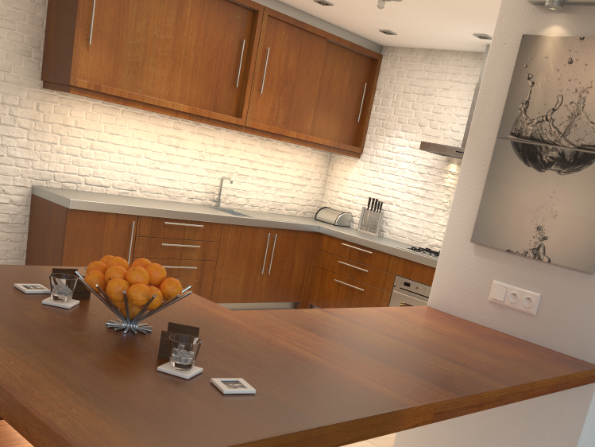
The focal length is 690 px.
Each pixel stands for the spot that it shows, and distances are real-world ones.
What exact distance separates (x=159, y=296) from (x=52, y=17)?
159 inches

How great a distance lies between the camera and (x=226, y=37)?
20.7ft

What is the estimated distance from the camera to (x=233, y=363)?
2.08 meters

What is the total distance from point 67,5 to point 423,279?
3.56m

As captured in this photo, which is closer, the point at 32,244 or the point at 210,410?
the point at 210,410

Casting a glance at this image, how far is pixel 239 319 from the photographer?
264 cm

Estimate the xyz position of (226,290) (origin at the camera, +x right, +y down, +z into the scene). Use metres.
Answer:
(-0.67, 0.63, 6.55)

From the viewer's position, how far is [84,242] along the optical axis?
5462 millimetres

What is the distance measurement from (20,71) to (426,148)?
11.3 ft

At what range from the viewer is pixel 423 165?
281 inches

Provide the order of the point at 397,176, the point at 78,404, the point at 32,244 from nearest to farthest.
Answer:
the point at 78,404 → the point at 32,244 → the point at 397,176

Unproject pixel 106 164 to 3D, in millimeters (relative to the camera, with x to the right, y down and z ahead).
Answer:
(-1616, -483, 6152)

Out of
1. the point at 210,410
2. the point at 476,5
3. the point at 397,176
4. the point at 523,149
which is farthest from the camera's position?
the point at 397,176

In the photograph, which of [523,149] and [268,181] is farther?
[268,181]

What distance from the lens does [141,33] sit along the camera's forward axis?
18.7 ft

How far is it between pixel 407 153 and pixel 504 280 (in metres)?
3.98

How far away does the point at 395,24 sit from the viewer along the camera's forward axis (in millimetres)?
6426

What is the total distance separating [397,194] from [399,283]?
1.21m

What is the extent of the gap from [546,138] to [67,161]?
399 centimetres

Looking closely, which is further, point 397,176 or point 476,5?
point 397,176

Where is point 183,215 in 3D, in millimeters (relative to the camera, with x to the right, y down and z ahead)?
(-967, -53, 6025)

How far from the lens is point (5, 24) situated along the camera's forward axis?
5423 mm

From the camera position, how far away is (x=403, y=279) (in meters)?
6.45
